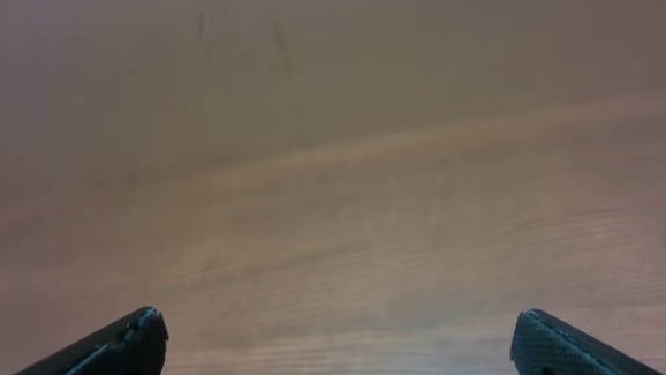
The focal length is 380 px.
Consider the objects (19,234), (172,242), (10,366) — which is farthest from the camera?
(19,234)

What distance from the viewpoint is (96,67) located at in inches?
22.60

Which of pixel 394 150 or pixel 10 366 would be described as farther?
pixel 394 150

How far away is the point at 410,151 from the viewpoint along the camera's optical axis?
57.4 cm

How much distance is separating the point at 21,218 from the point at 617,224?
92.2 centimetres

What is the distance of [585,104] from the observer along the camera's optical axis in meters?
0.57

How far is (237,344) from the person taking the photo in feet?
1.17

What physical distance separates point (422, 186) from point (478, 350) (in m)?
0.24

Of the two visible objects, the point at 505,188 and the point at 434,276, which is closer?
the point at 434,276

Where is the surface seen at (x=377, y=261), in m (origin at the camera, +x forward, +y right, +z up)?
(0.403, 0.048, -0.080)

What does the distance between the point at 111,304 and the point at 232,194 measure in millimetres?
221

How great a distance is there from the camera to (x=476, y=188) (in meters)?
0.46

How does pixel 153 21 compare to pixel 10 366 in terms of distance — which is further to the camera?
pixel 153 21

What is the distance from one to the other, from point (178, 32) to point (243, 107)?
140 millimetres

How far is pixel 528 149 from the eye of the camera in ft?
1.67

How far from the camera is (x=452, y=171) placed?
0.51 meters

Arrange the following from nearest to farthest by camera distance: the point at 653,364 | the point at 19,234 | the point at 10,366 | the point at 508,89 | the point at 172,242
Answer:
the point at 653,364, the point at 10,366, the point at 172,242, the point at 508,89, the point at 19,234

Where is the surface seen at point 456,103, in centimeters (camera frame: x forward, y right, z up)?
(59.7, 19.9, 13.5)

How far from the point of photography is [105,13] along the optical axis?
53.0cm

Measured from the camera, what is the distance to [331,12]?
0.53 metres

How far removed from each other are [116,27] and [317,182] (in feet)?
1.20

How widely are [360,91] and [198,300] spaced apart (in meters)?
0.38

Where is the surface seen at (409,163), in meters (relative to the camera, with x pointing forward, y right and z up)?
(0.547, 0.113, 0.035)
